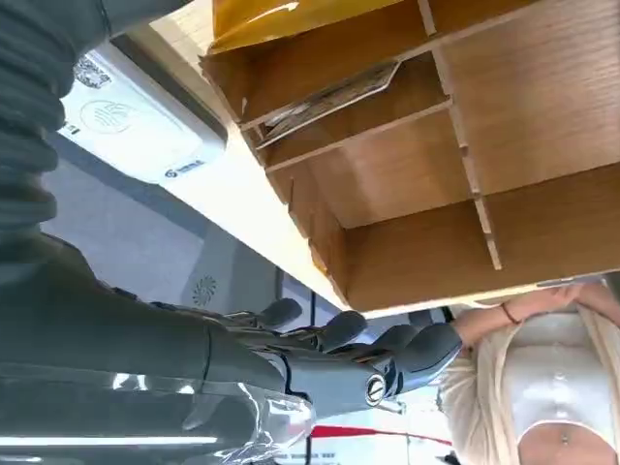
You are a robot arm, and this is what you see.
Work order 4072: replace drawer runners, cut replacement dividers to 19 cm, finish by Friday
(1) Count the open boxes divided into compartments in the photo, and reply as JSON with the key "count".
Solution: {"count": 1}
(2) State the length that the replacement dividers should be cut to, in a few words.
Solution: 19 cm
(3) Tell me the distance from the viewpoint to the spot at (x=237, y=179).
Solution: 394 millimetres
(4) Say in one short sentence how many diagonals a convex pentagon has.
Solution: A convex pentagon has five diagonals.
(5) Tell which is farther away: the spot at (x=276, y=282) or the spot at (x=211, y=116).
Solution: The spot at (x=276, y=282)
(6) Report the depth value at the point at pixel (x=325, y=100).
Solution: 188 millimetres
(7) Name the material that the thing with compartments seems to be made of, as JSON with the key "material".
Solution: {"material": "wood"}
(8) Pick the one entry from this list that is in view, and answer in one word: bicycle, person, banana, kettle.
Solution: Person
